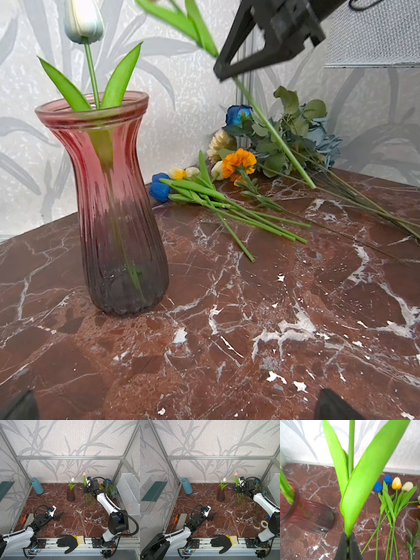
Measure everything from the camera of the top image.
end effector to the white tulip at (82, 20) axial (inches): 9.8
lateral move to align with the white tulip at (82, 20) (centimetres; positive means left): 7.9
